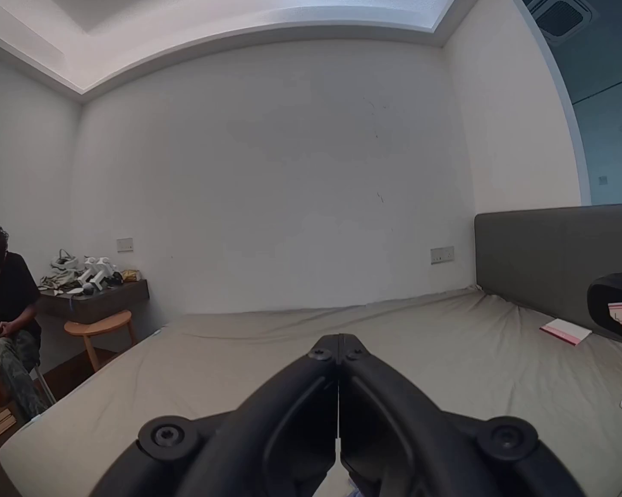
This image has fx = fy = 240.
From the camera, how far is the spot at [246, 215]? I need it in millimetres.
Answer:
1427
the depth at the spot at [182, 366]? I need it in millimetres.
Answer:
850
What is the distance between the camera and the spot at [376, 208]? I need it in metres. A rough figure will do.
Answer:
1.40
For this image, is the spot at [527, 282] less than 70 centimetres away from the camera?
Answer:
Nope
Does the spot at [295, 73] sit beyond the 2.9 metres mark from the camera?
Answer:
Nope
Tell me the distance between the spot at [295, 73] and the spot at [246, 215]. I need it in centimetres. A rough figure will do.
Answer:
100
